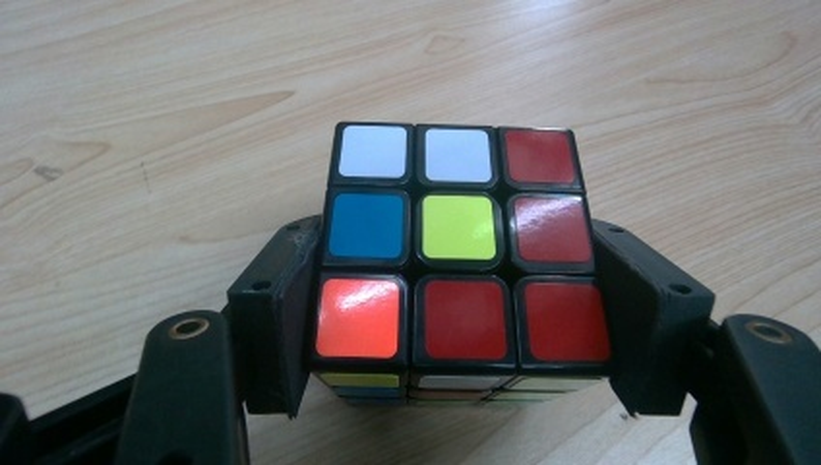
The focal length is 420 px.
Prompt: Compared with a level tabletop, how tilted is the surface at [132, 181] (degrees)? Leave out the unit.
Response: 0

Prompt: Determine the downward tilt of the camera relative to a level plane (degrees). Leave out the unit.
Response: 62

